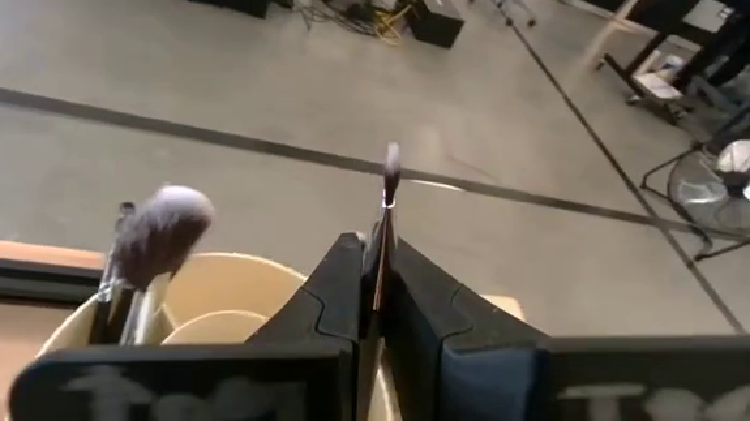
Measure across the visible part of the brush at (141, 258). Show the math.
True size ≈ 2.7 cm
Edges: (115, 243), (172, 275)
Size in the image = √((172 - 115)² + (275 - 243)²) = 65 px
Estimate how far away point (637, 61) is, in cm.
329.0
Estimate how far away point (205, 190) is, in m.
1.43
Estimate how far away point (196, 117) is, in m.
1.65
